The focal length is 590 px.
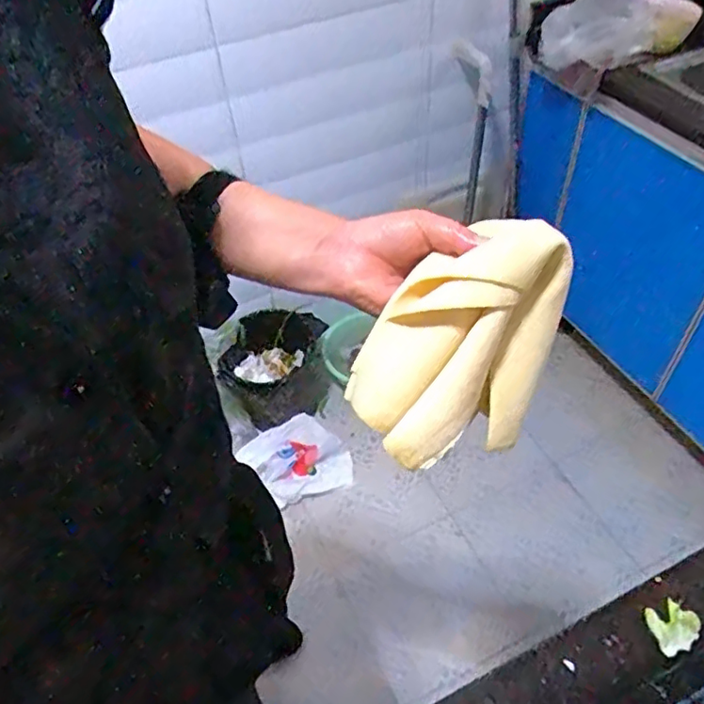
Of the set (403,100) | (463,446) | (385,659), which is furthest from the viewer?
(463,446)

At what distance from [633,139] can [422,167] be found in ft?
1.557

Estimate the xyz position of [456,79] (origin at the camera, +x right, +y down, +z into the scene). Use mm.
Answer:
(214, -556, 1213)

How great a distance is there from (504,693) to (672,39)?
2.998ft

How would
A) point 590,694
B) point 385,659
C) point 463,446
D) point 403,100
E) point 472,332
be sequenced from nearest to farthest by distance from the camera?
1. point 472,332
2. point 590,694
3. point 385,659
4. point 403,100
5. point 463,446

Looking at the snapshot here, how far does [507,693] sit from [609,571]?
899 millimetres

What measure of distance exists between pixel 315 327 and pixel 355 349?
15.1 centimetres

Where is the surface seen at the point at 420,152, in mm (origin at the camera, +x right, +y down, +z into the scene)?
(160, -469, 1394)

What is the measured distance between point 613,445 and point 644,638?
105.9 centimetres

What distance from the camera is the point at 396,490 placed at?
141.8 centimetres

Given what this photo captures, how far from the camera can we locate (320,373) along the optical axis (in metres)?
1.511

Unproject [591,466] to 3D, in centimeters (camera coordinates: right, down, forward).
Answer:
(57.9, 27.6, 143.6)

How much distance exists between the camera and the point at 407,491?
4.645 ft

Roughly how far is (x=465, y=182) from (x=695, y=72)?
22.88 inches

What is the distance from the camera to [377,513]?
54.49 inches

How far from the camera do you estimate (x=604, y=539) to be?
4.290ft

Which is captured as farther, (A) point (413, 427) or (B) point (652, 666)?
(B) point (652, 666)

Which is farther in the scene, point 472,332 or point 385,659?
point 385,659

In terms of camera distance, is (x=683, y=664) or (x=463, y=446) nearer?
(x=683, y=664)

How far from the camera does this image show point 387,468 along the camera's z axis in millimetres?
1444

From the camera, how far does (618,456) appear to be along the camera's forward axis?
1.456 metres

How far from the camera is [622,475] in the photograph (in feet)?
4.666

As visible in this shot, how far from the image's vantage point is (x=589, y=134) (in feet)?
4.138
